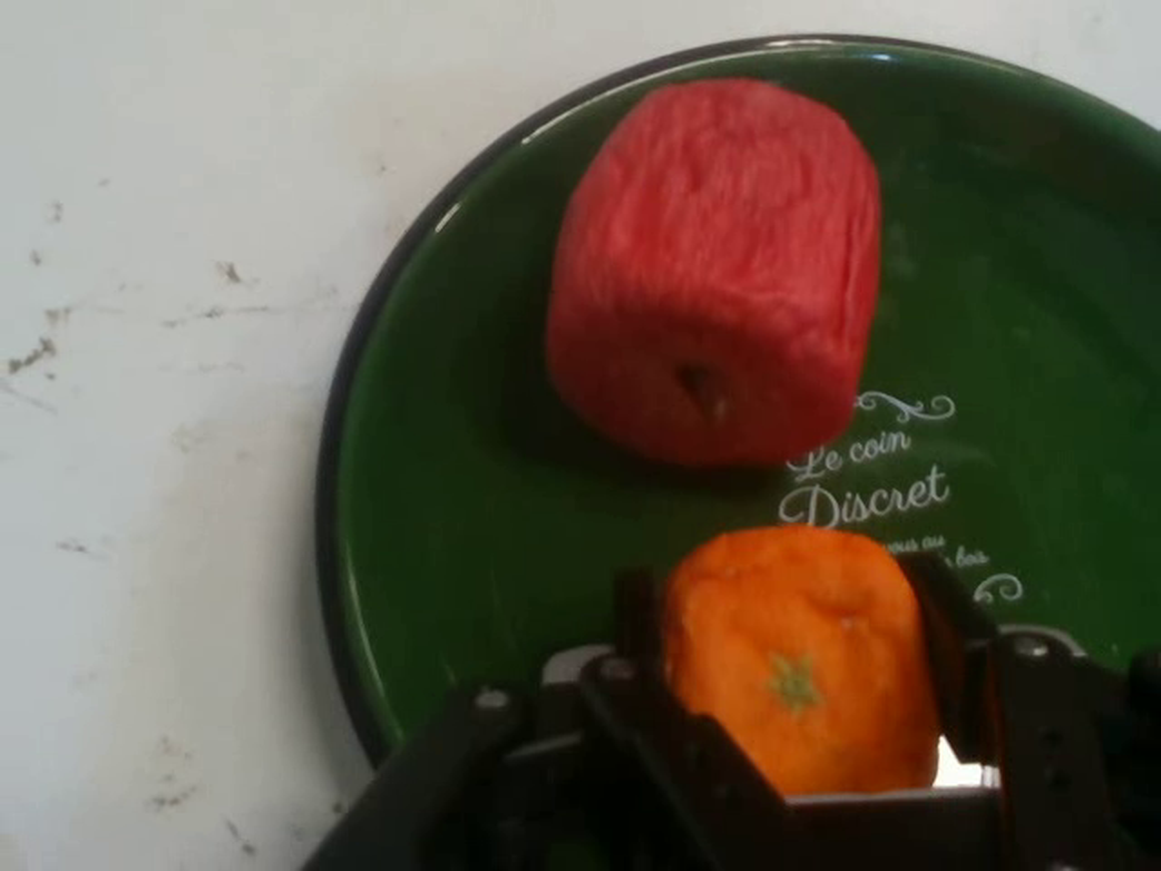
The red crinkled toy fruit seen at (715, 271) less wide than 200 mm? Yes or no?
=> yes
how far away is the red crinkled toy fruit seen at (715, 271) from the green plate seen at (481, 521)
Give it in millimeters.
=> 78 mm
